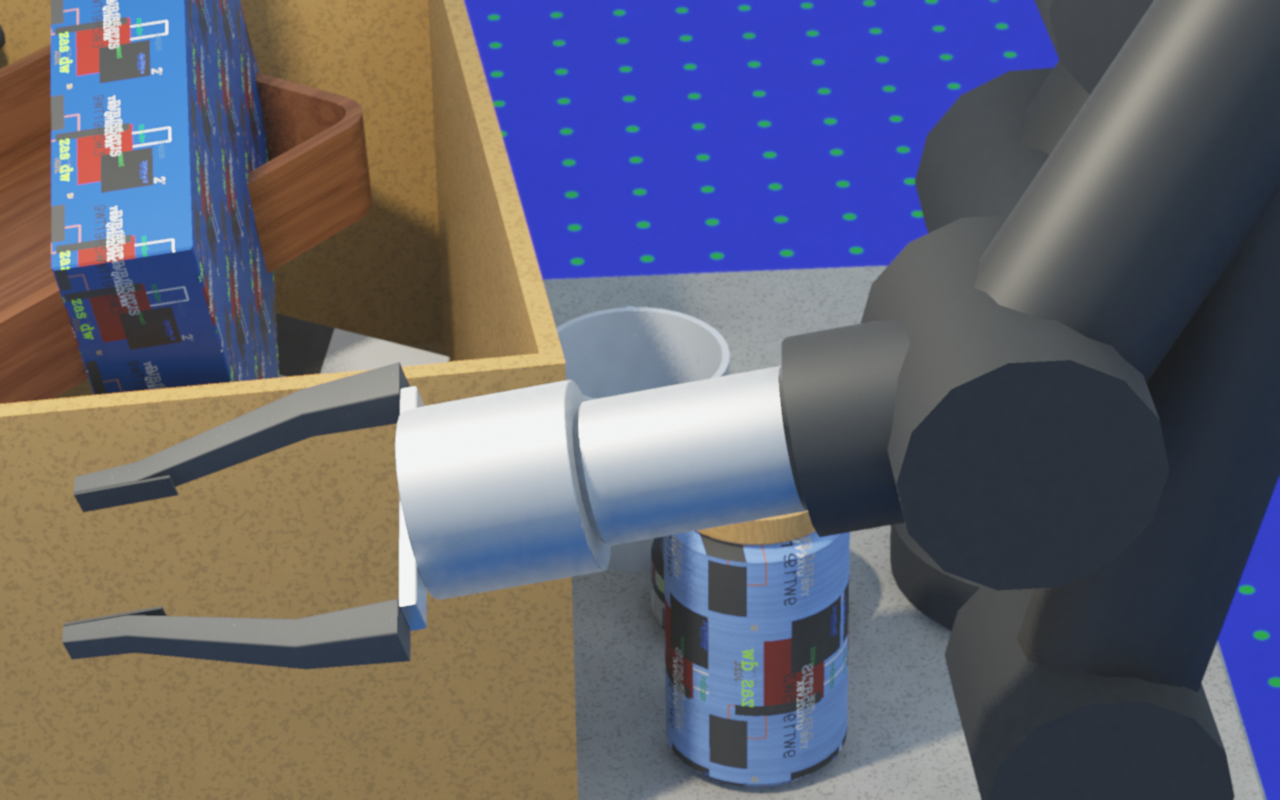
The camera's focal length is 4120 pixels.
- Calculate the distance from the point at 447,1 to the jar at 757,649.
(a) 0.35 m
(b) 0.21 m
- a
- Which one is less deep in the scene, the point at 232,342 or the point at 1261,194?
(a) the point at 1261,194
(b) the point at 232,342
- a
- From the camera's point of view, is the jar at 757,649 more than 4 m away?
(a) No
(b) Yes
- a
